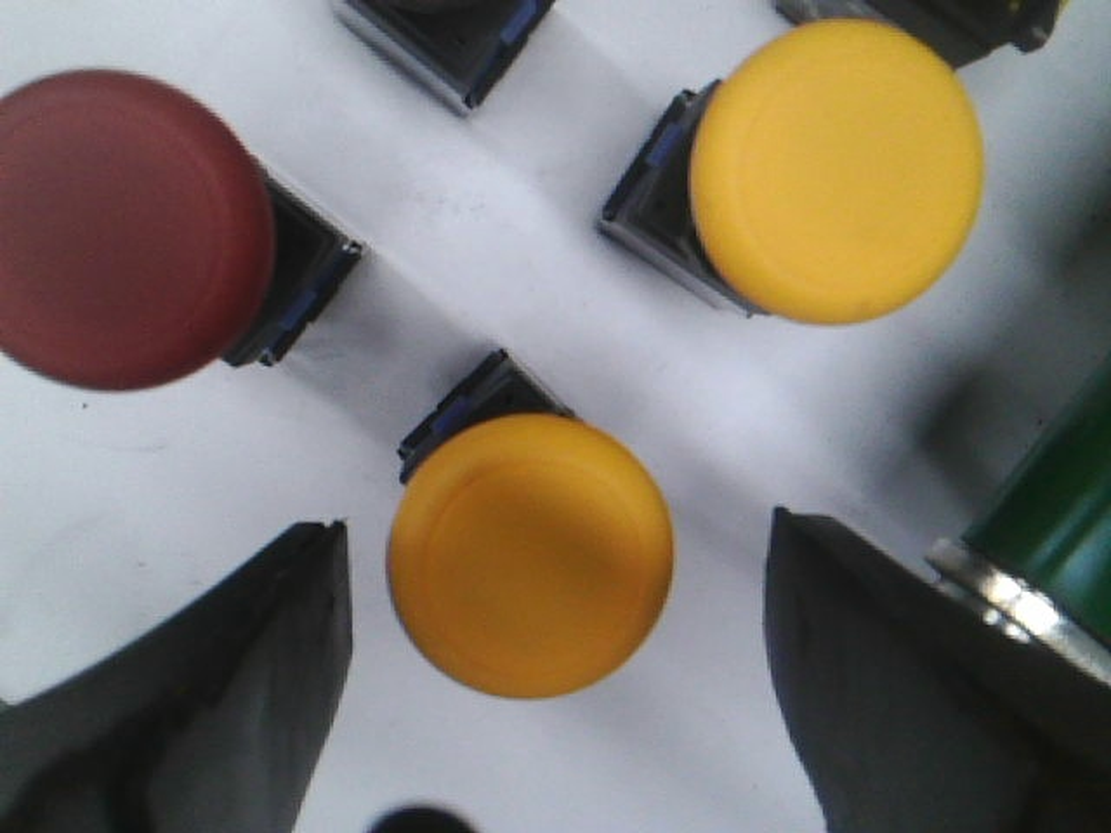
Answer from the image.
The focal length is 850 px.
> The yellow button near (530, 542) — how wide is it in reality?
0.037 m.
